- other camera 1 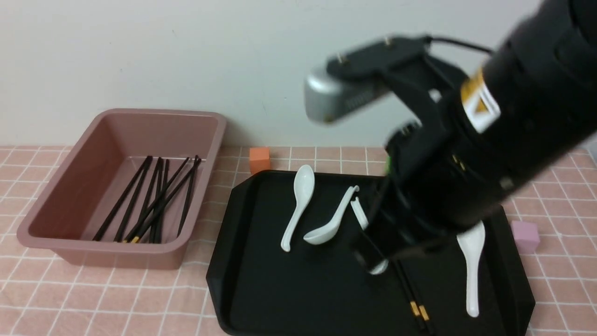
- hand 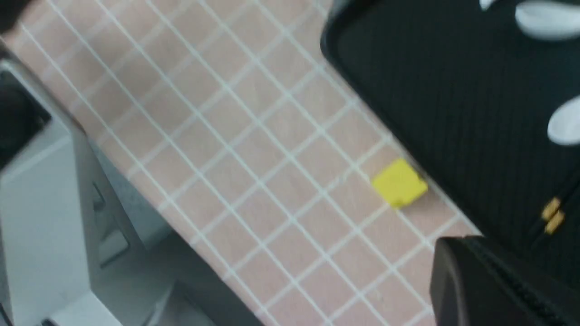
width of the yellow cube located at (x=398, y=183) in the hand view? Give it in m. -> About 0.036 metres
